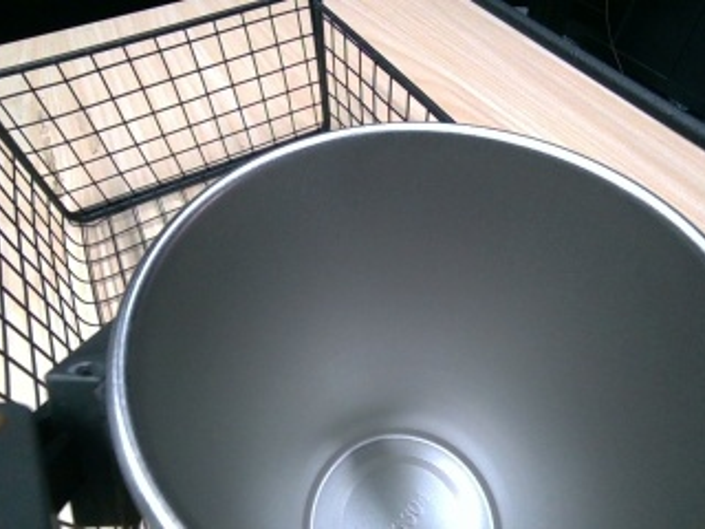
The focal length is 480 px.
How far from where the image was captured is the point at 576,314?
0.275ft

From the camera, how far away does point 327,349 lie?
0.324 feet

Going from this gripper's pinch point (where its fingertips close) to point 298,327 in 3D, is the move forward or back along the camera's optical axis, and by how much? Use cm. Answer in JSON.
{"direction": "back", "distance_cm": 1.9}

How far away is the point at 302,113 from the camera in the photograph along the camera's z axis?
11.57 inches

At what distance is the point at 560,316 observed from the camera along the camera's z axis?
8.6 cm

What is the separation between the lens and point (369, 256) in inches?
3.61

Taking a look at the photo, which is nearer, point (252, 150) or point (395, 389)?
point (395, 389)

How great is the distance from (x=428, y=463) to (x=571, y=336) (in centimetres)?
4.8

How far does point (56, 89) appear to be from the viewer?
32.3cm

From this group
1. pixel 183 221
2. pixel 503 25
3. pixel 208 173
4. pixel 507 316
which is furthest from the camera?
pixel 503 25

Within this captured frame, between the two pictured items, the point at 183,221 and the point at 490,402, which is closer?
the point at 183,221

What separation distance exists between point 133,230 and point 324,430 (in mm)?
175

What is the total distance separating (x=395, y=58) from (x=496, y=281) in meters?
0.281

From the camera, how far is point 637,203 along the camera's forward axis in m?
0.069

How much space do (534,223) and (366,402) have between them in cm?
5.4

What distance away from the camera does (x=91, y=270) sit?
0.223 metres

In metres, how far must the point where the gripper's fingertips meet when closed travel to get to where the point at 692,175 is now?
0.221

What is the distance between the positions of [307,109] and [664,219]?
0.844 feet

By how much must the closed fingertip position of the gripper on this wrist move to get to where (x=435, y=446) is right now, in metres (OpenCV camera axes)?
(0.009, 0.036, 0.000)

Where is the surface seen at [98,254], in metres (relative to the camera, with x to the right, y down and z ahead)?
(-0.121, -0.005, 0.229)

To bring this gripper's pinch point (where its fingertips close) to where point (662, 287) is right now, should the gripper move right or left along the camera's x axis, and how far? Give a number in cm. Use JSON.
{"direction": "right", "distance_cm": 3.6}

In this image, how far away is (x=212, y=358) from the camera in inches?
3.09

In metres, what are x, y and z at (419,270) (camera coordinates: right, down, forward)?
(0.013, 0.001, 0.094)

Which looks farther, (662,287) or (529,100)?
(529,100)

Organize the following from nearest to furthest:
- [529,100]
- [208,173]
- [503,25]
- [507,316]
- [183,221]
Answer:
[183,221]
[507,316]
[208,173]
[529,100]
[503,25]

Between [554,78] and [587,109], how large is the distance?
0.121ft

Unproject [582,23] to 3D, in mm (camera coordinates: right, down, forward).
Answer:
(679, -712, 1391)
